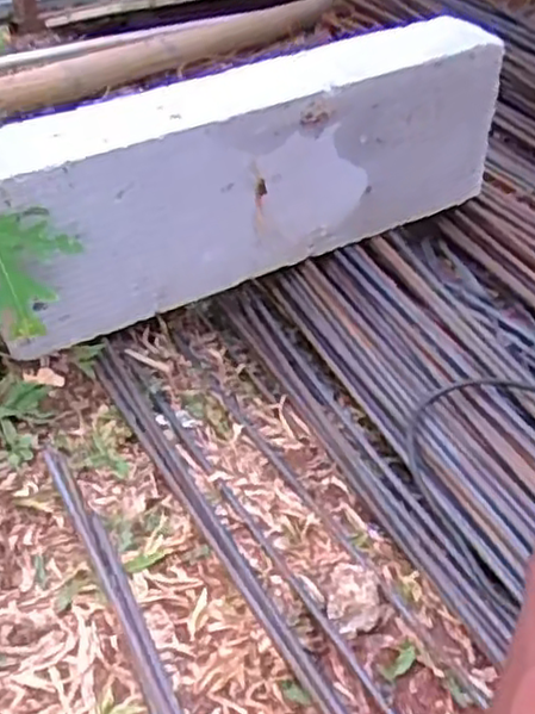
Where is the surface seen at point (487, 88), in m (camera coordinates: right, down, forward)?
(0.252, -0.307, 0.943)

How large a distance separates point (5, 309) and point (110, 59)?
42.16 inches

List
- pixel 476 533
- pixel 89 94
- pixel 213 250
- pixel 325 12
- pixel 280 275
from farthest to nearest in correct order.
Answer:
pixel 325 12
pixel 89 94
pixel 280 275
pixel 213 250
pixel 476 533

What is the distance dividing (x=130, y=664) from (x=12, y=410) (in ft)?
0.867

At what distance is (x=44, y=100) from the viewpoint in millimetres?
1483

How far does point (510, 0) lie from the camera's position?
7.142 feet

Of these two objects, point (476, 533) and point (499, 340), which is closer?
point (476, 533)

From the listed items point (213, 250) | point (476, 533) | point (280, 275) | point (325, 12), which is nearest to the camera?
point (476, 533)

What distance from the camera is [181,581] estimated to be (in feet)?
2.003

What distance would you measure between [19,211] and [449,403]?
419 mm

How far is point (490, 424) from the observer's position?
2.448 ft

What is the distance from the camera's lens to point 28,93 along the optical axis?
1.451m

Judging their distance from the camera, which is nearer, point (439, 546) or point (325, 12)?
point (439, 546)

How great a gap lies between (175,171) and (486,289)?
42.3 cm

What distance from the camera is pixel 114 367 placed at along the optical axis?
2.645 ft

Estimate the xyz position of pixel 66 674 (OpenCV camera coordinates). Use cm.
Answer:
(-13.4, 21.0, 54.7)

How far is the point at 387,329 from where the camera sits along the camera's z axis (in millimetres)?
880

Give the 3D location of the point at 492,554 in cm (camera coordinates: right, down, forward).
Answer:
(17.9, 15.7, 67.2)

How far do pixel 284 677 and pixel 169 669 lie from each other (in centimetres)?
7.8

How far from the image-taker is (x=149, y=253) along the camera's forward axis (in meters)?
0.791

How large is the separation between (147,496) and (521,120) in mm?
986

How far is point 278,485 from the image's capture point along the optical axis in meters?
0.727

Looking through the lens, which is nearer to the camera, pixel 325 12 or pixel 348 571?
pixel 348 571
